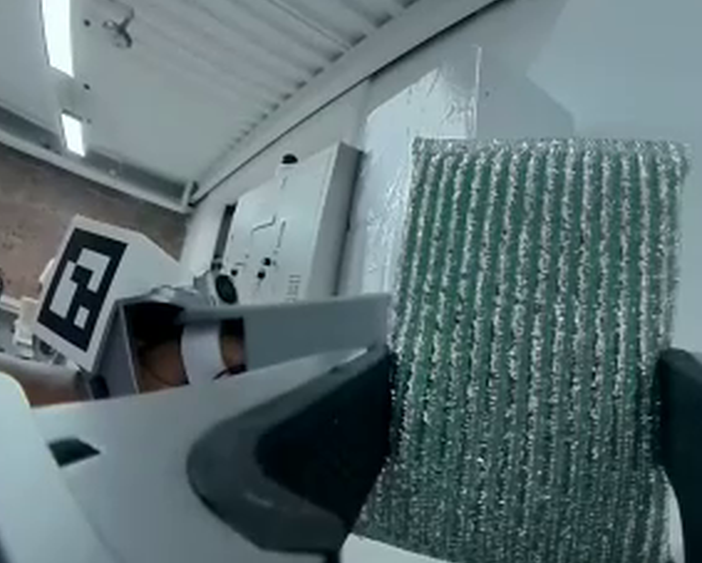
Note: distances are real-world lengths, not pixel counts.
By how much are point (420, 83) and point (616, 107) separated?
20.39 inches

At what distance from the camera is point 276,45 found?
2.03 m

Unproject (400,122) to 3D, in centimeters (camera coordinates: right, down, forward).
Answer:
(9.3, -34.4, 78.8)

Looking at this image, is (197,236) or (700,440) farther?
(197,236)

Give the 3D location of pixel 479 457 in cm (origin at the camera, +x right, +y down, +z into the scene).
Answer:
(2.7, 4.4, 8.9)

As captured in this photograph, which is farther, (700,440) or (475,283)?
(475,283)

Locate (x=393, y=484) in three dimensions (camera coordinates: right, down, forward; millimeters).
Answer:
(7, 52, 98)

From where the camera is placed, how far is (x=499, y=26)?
3.633 ft

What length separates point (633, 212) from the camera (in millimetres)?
72

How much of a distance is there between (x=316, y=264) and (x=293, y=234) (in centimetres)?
15.5

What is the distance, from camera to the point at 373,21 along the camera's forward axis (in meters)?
1.68

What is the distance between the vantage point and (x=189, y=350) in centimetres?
18.1

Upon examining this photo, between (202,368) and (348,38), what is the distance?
2.13m

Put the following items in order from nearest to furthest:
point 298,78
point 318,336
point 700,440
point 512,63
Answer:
point 700,440, point 318,336, point 512,63, point 298,78

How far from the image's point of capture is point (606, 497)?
0.07 m

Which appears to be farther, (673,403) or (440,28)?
(440,28)

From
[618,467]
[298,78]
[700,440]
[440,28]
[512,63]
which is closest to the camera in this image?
[700,440]

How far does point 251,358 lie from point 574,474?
127mm

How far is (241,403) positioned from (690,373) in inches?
3.33

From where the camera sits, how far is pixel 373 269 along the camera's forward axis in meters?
0.80

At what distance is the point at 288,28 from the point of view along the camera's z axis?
1.86 m

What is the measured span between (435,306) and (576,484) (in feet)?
0.18

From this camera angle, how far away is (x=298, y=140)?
2.45 metres
